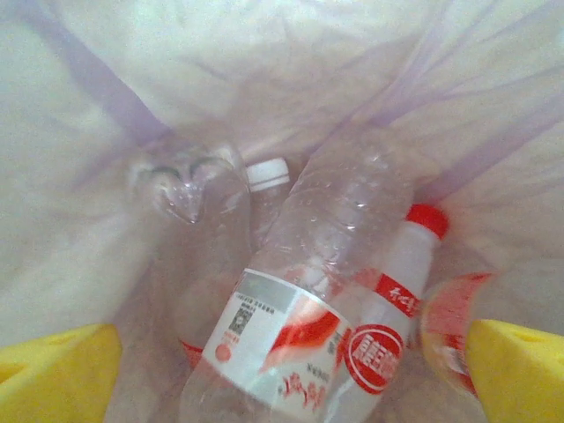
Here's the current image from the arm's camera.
Lateral avoidance of the pink bag at [265, 71]: which direction should the gripper move?
Right
Is the straight-line separation between the red-and-white-labelled bottle at [291, 338] and the gripper's fingertips more than 4 centimetres? (yes/no)
Yes
Compared to the red-and-white-labelled bottle at [291, 338], is the pink bag at [265, 71] down or up on screen?
Up
